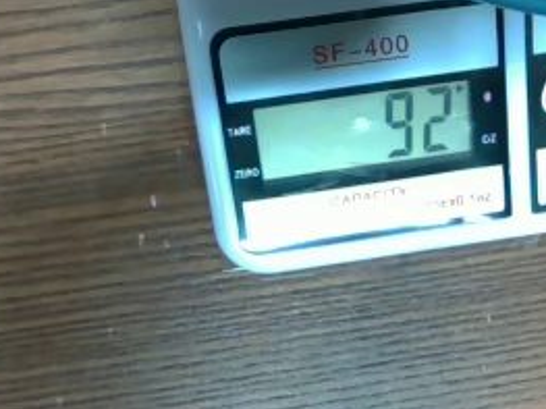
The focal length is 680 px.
1. Say the display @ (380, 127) is blown rightward. Does it drift toward the middle or the edge of the image?
A: the edge B: the middle
A
2. Which border of the frame, right or left, lies nearest the display?
A: right B: left
A
